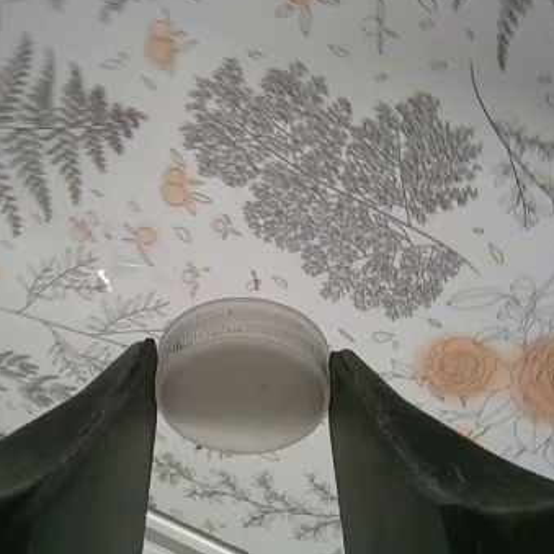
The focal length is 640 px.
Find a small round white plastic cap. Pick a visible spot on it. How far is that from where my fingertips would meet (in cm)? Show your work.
Where the fingertips would meet: pixel (244, 359), depth ~ 14.9 cm
Small round white plastic cap: pixel (242, 361), depth ~ 13.6 cm
Ahead = object depth - fingertip depth = 13.6 - 14.9 = -1.3 cm
Right of the fingertips ~ 0.0 cm
Down from the fingertips ~ -0.1 cm
Distance = sqrt(ahead**2 + right**2 + down**2) = sqrt((-1.3)**2 + 0.0**2 + (-0.1)**2) = 1.3 cm
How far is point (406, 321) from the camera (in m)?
0.27
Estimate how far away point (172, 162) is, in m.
0.28
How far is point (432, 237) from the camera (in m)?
0.26
